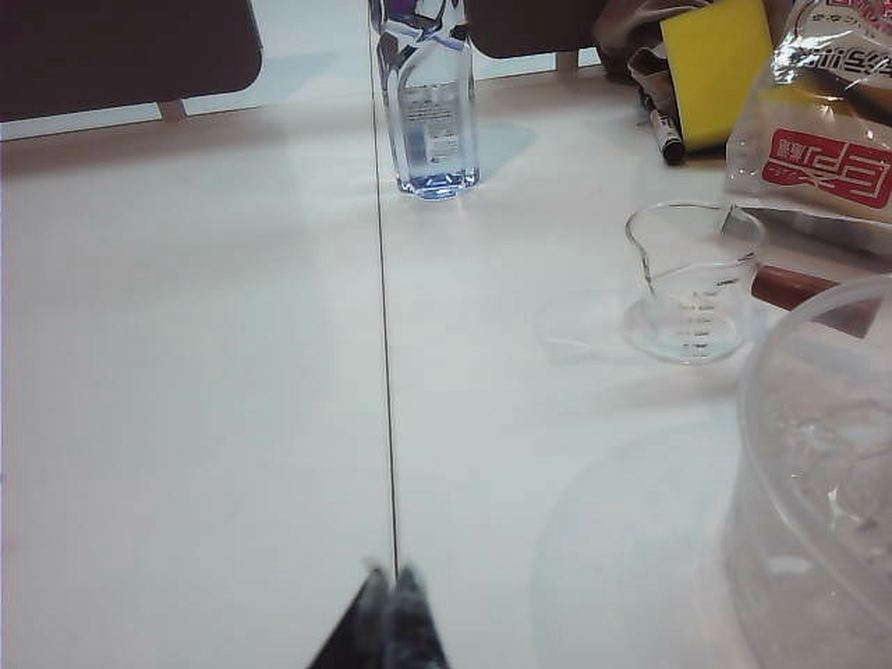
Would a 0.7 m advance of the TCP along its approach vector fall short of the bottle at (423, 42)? No
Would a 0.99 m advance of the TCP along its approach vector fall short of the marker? No
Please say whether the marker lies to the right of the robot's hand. Yes
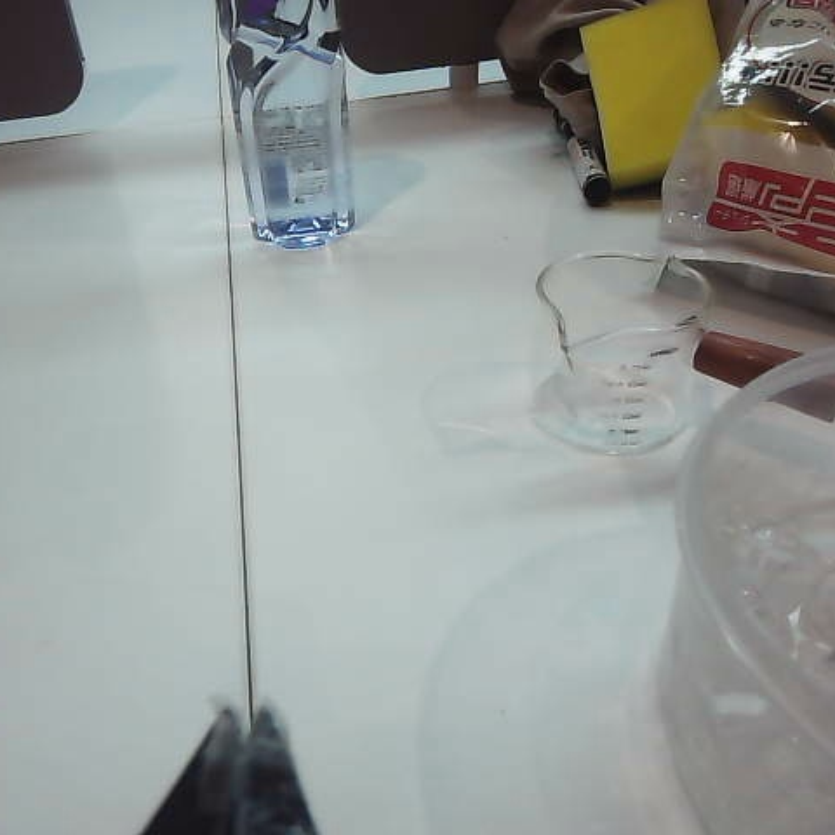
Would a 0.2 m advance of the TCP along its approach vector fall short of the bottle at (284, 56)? Yes
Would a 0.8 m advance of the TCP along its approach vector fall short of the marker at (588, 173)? No
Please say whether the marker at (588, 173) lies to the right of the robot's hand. Yes
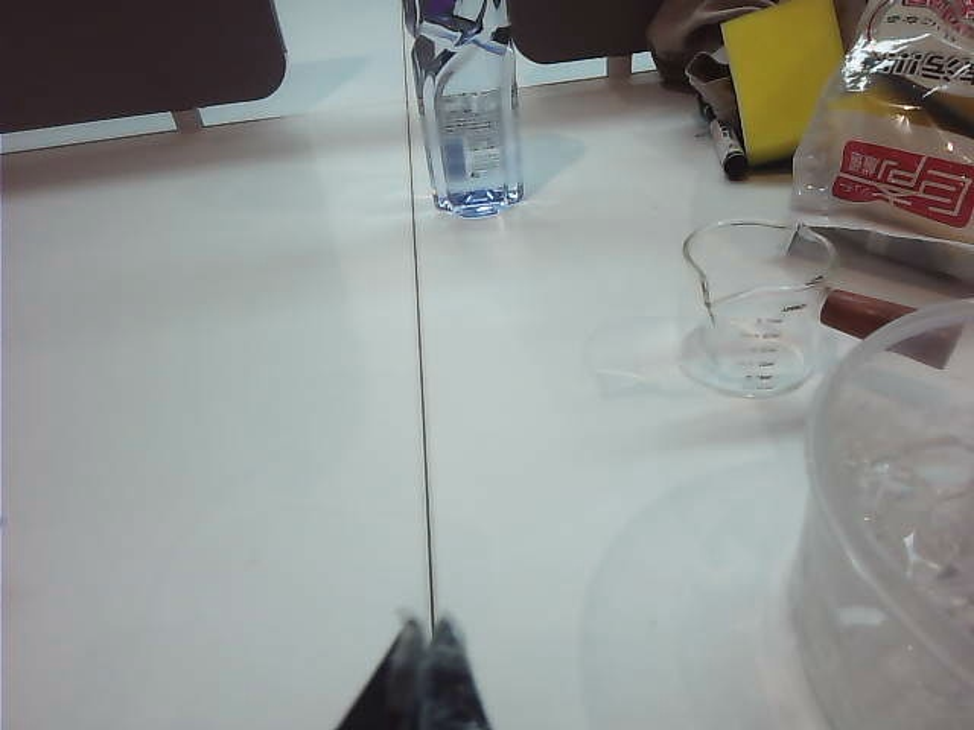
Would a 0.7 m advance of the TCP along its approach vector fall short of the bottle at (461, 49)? No
